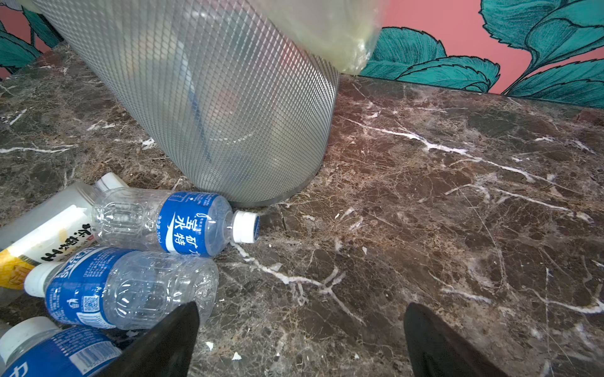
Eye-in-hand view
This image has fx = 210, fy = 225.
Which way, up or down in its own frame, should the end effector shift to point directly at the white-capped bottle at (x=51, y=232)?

Down

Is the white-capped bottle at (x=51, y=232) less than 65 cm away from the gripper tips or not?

Yes

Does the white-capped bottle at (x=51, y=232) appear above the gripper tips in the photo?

Yes

